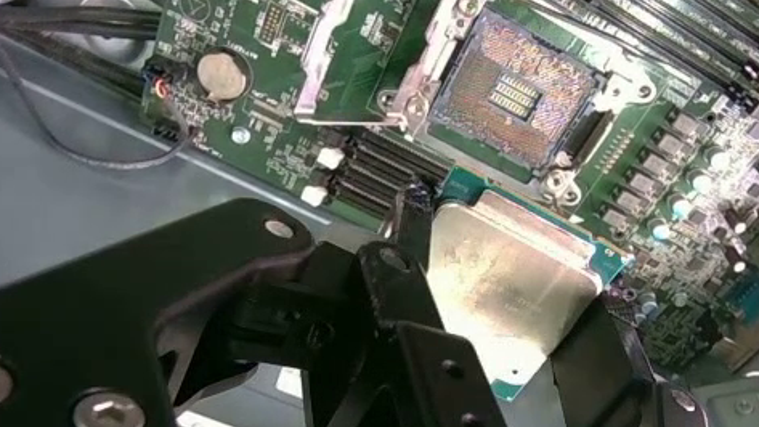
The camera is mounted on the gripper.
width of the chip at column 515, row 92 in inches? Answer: About 2.2 in, judging by the image.
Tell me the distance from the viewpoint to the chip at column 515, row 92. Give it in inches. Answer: The chip at column 515, row 92 sits about 10.5 in away.
